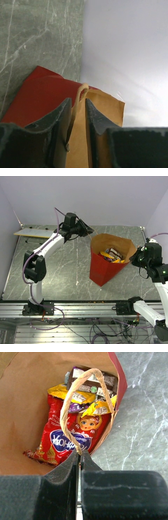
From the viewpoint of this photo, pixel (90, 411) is 33.5 cm away.
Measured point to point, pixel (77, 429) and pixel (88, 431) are 3.1 cm apart.
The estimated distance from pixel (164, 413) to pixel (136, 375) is 13.2 cm.
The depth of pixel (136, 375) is 39.0 cm.
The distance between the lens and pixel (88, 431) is 35.0 cm.
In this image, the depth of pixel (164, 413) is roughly 36.6 cm.
